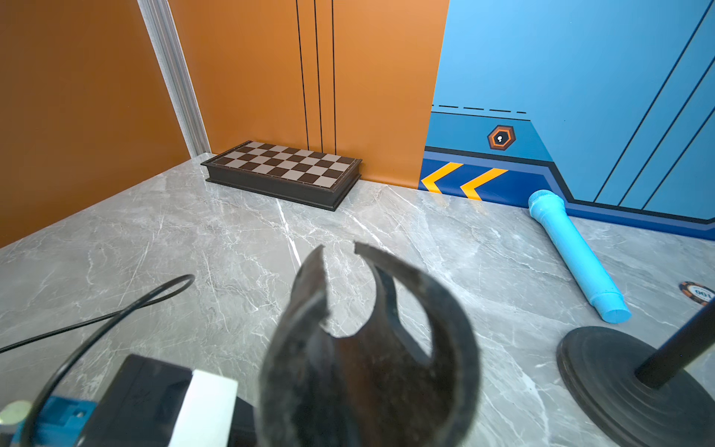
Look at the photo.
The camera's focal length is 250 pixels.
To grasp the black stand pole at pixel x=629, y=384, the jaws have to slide right.
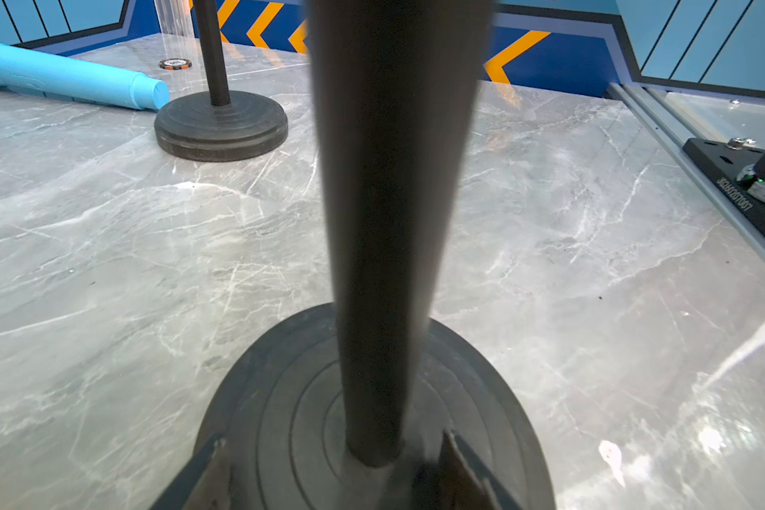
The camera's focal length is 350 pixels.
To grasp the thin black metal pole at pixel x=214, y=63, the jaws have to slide left.
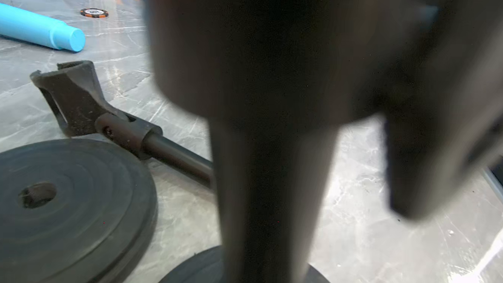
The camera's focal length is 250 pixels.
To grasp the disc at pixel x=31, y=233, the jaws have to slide left.
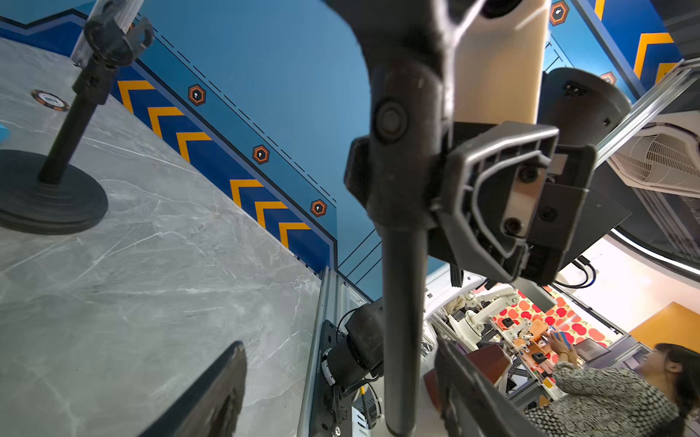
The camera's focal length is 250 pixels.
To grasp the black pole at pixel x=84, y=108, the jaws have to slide left.
